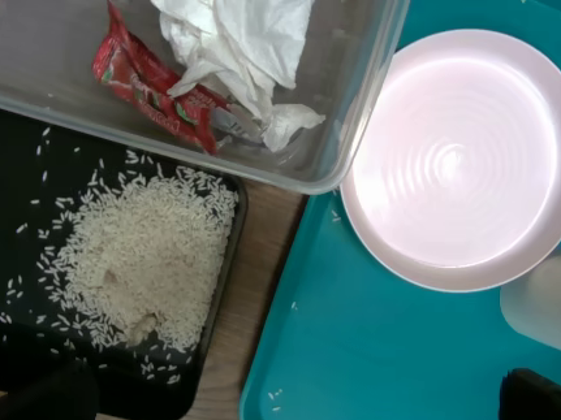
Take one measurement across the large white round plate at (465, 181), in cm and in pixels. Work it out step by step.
Actual size: about 18.8 cm
Edges: (424, 285), (523, 43)
Apparent size = sqrt((523 - 424)^2 + (285 - 43)^2) = 261 px
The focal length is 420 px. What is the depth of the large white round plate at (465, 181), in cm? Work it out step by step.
Distance from the camera = focal length * actual size / apparent size = 420 * 18.8 / 261 = 30.3 cm
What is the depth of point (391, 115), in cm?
30.8
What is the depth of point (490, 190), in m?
0.324
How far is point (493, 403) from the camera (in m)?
0.351
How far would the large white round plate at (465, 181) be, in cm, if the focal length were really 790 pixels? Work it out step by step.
Distance from the camera = focal length * actual size / apparent size = 790 * 18.8 / 261 = 56.9 cm
